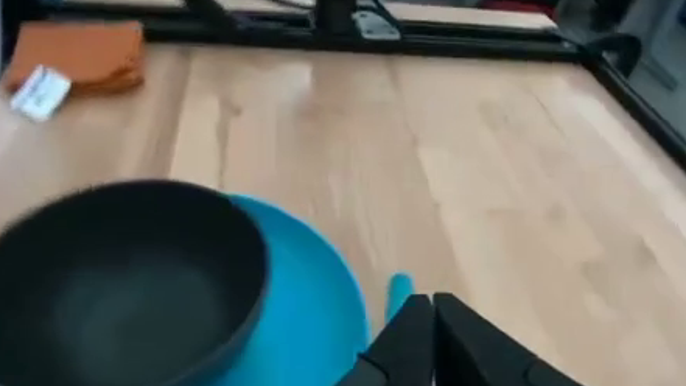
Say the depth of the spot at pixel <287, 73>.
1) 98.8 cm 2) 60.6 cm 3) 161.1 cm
2

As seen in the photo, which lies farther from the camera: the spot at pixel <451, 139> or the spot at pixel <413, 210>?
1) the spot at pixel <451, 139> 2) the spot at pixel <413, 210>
1

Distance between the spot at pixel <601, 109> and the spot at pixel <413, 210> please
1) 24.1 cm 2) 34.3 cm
2

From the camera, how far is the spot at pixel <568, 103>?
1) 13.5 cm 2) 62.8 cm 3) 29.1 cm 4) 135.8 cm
2

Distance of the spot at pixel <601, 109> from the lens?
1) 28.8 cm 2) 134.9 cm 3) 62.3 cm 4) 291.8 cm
3

